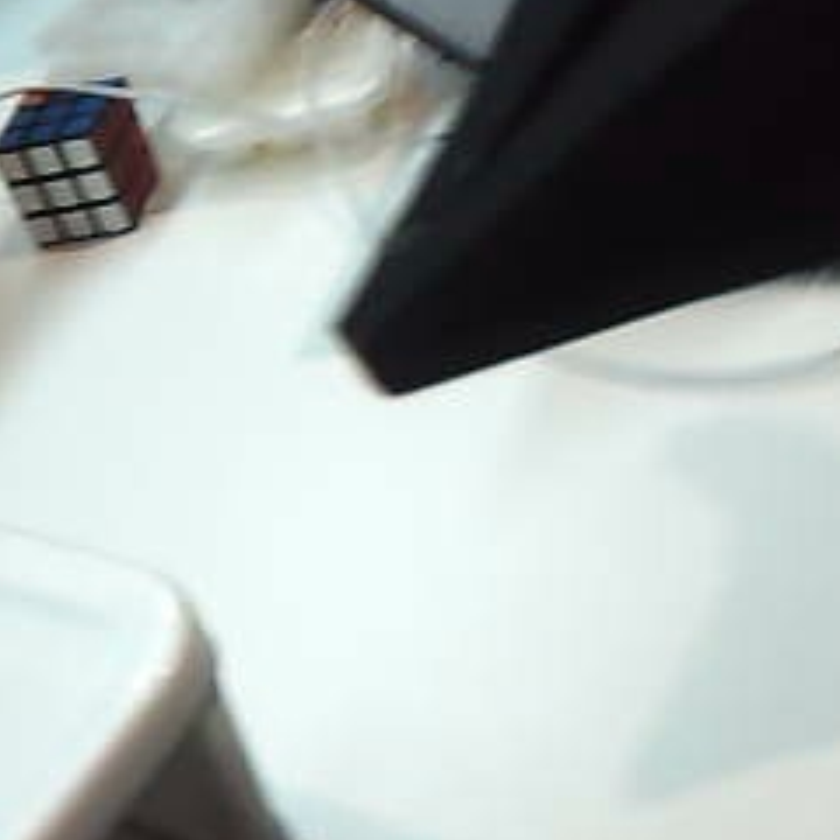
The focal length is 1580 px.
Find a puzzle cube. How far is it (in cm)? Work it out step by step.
Position in the image: (75, 162)
Edges: (75, 92), (75, 239)
Apparent size = 239 − 92 = 147 px
Real size ≈ 7.0 cm
Distance from the camera = focal length × real size / apparent size = 1580 × 7.0 / 147 = 75.2 cm
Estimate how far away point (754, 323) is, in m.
0.597
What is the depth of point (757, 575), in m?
0.507
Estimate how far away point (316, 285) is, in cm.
70.2
